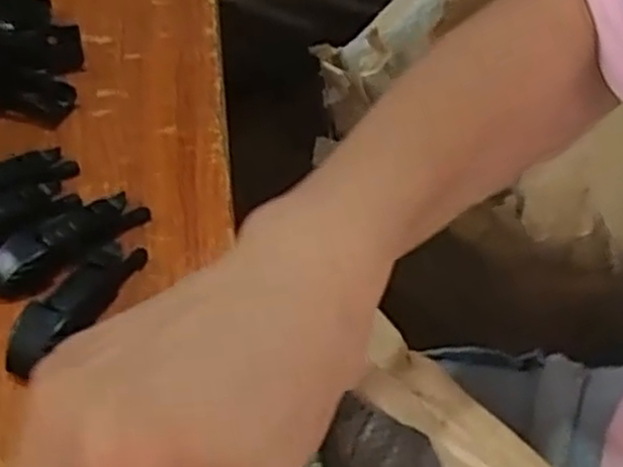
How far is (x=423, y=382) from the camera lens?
1.133 ft

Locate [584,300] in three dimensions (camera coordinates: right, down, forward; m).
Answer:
(0.195, 0.048, 0.573)

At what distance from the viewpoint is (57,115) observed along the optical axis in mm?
406

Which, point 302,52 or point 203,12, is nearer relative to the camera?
point 203,12

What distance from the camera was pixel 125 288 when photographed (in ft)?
1.060

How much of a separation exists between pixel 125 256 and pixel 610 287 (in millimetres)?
374

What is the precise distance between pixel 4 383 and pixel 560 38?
240 mm

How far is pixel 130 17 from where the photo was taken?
478 mm

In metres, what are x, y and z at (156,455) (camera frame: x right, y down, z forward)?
(-0.034, 0.049, 0.175)

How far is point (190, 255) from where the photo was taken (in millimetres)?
343

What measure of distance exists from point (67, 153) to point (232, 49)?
408 millimetres

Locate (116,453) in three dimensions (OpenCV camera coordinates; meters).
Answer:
(-0.043, 0.048, 0.173)

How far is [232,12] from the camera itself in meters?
0.738

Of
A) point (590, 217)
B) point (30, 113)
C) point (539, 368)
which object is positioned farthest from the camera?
point (590, 217)

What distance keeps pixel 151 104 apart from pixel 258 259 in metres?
0.204

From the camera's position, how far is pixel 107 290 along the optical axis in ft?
1.043

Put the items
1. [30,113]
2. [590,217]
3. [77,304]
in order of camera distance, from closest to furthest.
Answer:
[77,304] < [30,113] < [590,217]

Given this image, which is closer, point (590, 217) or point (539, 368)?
point (539, 368)

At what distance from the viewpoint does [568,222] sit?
1.647 ft

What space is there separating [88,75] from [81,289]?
0.165m

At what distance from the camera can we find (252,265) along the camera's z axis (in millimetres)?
233

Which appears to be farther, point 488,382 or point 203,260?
point 488,382

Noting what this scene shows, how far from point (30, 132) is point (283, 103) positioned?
45.6cm
